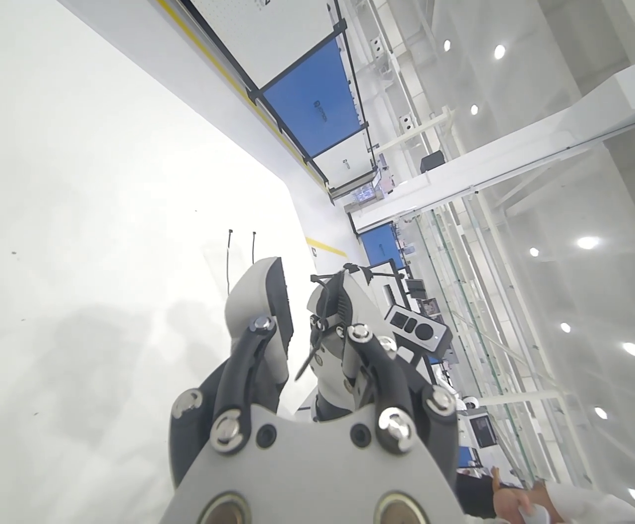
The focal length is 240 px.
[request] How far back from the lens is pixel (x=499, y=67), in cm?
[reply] Roughly 244.1 cm.
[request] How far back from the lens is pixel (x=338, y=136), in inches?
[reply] Pixel (x=338, y=136) sits about 96.1 in away.
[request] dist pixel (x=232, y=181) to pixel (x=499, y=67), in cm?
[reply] Looks like 372.8 cm.
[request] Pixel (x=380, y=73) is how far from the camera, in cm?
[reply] About 349.2 cm from the camera.
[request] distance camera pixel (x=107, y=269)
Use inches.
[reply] Approximately 8.5 in.
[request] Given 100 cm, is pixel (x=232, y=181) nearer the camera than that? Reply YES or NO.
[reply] YES
